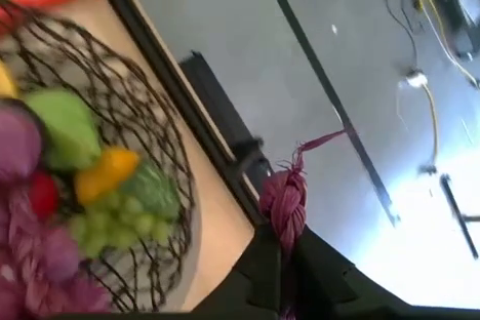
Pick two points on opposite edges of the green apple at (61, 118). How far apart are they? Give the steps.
Physical size ≈ 7.8 cm
Edge pixels: (51, 88), (80, 169)
Size in pixels = √((80 - 51)² + (169 - 88)²) = 86 px
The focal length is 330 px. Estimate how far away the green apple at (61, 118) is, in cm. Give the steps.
Distance from the camera = focal length · physical size / size in pixels = 330 · 7.8 / 86 = 29.9 cm
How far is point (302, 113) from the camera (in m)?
1.692
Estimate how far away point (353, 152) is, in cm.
191.4
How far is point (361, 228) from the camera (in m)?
1.922
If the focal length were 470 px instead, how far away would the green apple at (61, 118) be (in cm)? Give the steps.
Distance from the camera = focal length · physical size / size in pixels = 470 · 7.8 / 86 = 42.6 cm
